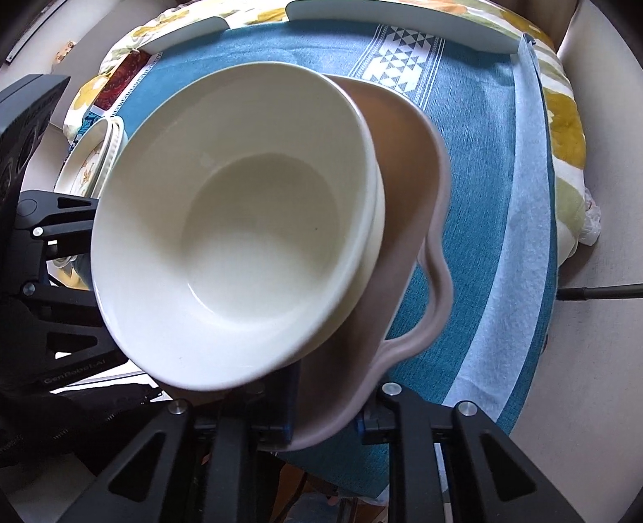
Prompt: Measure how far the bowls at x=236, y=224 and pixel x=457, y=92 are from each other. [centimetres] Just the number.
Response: 19.3

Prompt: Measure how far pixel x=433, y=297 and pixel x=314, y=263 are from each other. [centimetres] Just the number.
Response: 5.2

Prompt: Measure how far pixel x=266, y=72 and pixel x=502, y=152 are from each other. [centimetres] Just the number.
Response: 15.8

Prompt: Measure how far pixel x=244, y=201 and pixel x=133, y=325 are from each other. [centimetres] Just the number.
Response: 7.5

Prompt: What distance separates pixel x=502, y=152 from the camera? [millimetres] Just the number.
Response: 133

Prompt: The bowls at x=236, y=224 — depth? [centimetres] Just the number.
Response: 11.7

